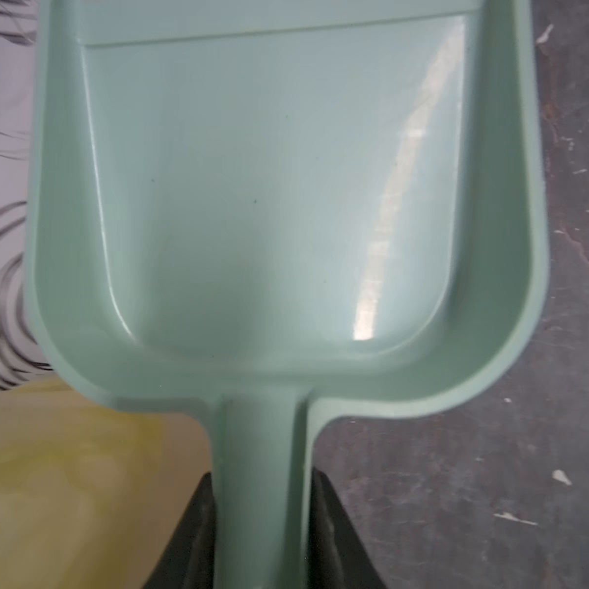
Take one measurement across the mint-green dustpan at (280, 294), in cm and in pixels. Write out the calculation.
Actual size ~ 14.0 cm
Endpoints: (26, 294), (544, 294)
Apparent size = 544 - 26 = 518 px
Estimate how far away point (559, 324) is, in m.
0.250
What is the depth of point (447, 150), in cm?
11.0
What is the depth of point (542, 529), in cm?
24.2
